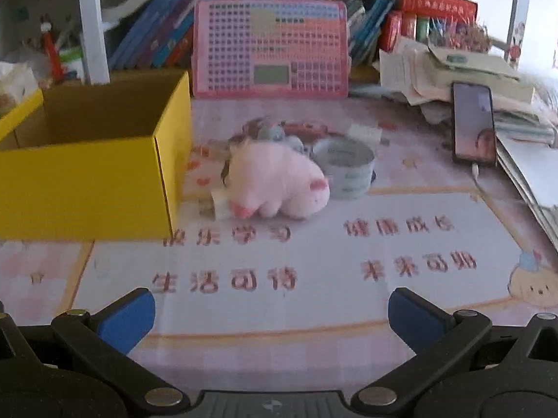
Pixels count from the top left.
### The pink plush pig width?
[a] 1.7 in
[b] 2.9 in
b

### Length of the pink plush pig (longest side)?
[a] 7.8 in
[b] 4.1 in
b

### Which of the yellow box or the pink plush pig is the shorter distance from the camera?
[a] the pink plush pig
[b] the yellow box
b

